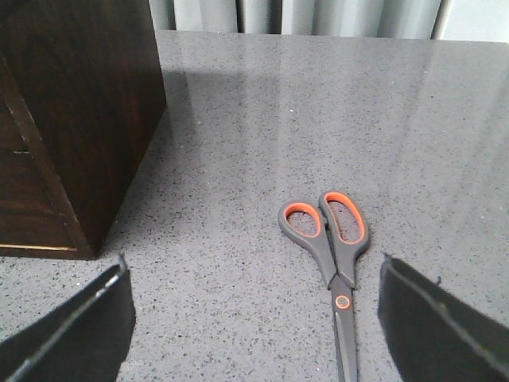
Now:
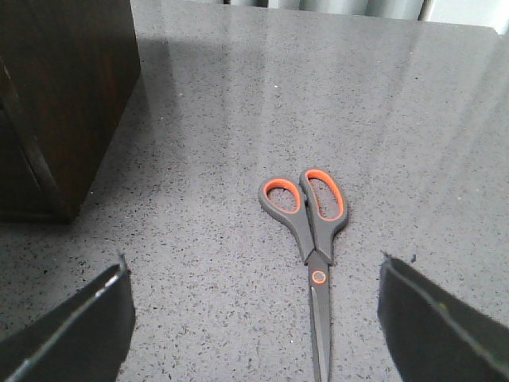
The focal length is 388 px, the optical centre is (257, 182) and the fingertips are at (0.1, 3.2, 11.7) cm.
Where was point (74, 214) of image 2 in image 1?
[99, 244]
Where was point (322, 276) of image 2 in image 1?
[346, 301]
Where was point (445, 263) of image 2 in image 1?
[472, 284]
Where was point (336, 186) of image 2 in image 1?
[355, 208]
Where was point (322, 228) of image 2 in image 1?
[343, 252]
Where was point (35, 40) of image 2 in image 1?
[59, 84]
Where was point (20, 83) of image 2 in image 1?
[44, 126]
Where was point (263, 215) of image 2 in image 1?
[284, 239]
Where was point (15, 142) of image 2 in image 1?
[41, 181]
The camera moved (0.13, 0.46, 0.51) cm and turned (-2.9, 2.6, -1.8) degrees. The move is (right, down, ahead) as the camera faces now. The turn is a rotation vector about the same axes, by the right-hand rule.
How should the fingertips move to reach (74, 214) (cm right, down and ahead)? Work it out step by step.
In image 1: (99, 244)
Lens distortion: small
Without the rotation = (99, 244) rotated by (2.9, -2.6, 1.8) degrees = (78, 220)
Parallax in y = 220 − 214 = 6 px, too small to triangulate
Depth by eye ≈ 32.4 cm
Right of the camera ≈ -15.1 cm
Down from the camera ≈ 2.6 cm
Offset = (right, down, depth) − fingertips = (-15.1, 2.6, 32.4) − (0.1, 3.2, 11.7) = (-15.2, -0.6, 20.7) cm
Between the fingers? no
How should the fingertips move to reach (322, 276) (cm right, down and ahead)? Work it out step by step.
In image 1: (346, 301)
Lens distortion: small
Without the rotation = (346, 301) rotated by (2.9, -2.6, 1.8) degrees = (323, 281)
Parallax in y = 281 − 276 = 5 px, too small to triangulate
Depth by eye ≈ 29.1 cm
Right of the camera = (x − centre x) × depth ÷ focal length = (322 − 257) × 29.1 ÷ 388 = 4.9 cm
Down from the camera = (y − centre y) × depth ÷ focal length = (276 − 182) × 29.1 ÷ 388 = 7.0 cm
Offset = (right, down, depth) − fingertips = (4.9, 7.0, 29.1) − (0.1, 3.2, 11.7) = (4.8, 3.8, 17.4) cm
Between the fingers? no
